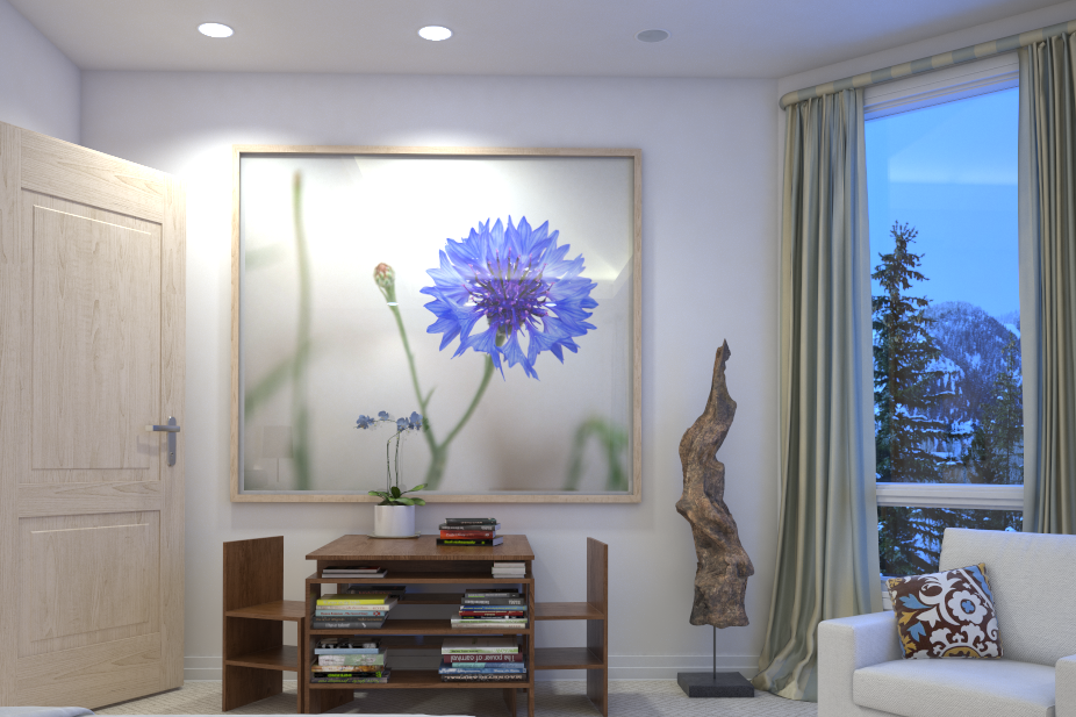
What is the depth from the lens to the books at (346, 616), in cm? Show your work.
Opposite edges: (313, 616), (387, 616)
Real size across the view ≈ 24.5 cm
Size in pixels = 387 - 313 = 74 px
Focal length ≈ 1030 px
Depth = focal length * real size / size in pixels = 1030 * 24.5 / 74 = 341.0 cm
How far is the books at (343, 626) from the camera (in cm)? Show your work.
Opposite edges: (312, 626), (382, 625)
Real size across the view ≈ 23.1 cm
Size in pixels = sqrt((382 - 312)^2 + (626 - 625)^2) = 70 px
Depth = focal length * real size / size in pixels = 1030 * 23.1 / 70 = 339.9 cm
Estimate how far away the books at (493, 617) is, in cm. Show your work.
Opposite edges: (450, 619), (526, 618)
Real size across the view ≈ 25.7 cm
Size in pixels = sqrt((526 - 450)^2 + (619 - 618)^2) = 76 px
Depth = focal length * real size / size in pixels = 1030 * 25.7 / 76 = 348.3 cm
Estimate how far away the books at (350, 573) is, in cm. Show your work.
Opposite edges: (322, 572), (386, 572)
Real size across the view ≈ 21.5 cm
Size in pixels = 386 - 322 = 64 px
Depth = focal length * real size / size in pixels = 1030 * 21.5 / 64 = 346.0 cm
